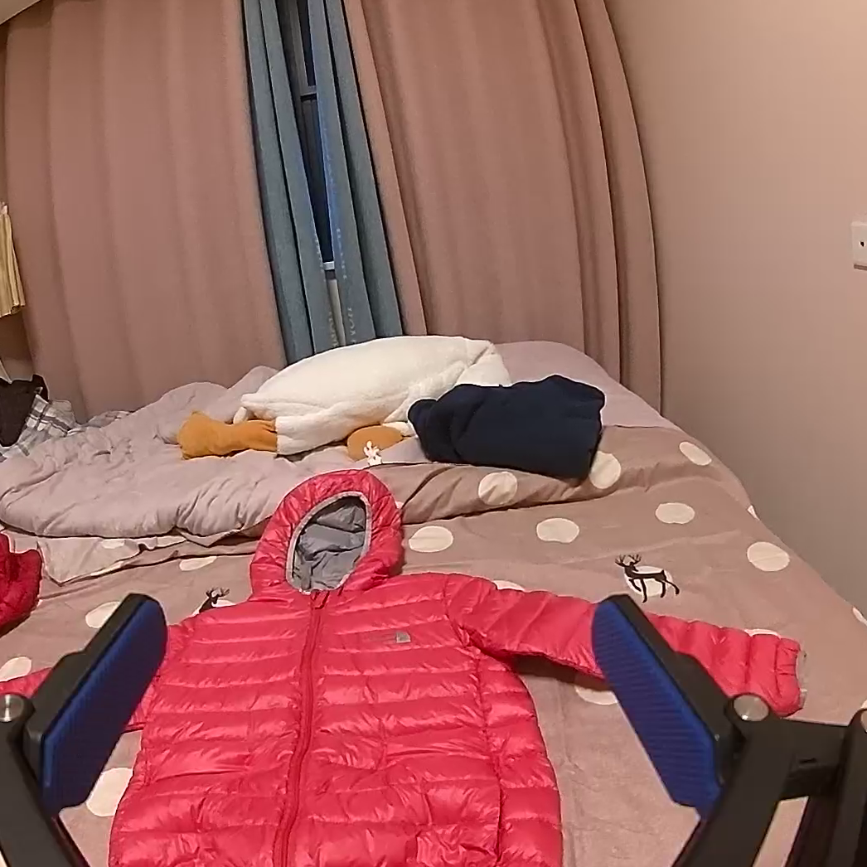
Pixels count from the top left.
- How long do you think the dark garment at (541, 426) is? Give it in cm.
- 32.3 centimetres
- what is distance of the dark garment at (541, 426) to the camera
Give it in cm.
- 80.9 centimetres
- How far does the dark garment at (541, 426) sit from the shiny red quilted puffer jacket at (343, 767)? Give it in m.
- 0.608 metres
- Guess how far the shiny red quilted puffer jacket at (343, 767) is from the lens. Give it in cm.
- 37.9 centimetres
